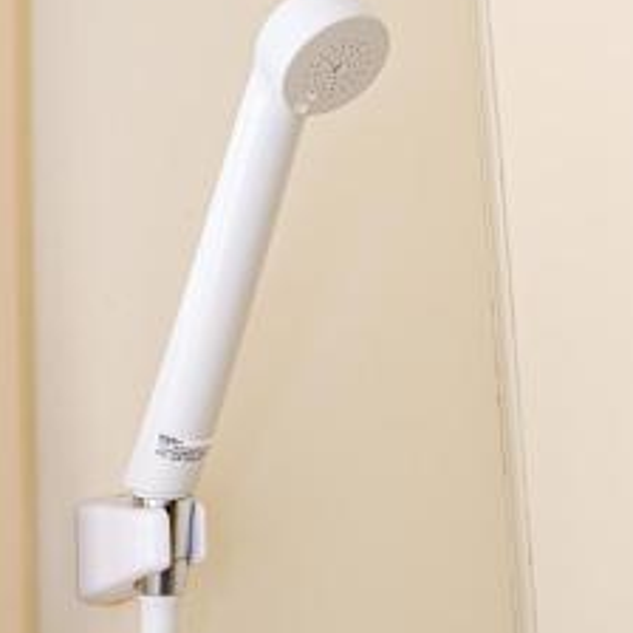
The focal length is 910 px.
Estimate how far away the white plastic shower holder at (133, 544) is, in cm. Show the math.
Endpoints: (76, 550), (206, 550)
Physical span ≈ 6.4 cm
Span in the image = 206 - 76 = 130 px
Depth = focal length × physical span / span in the image = 910 × 6.4 / 130 = 44.8 cm
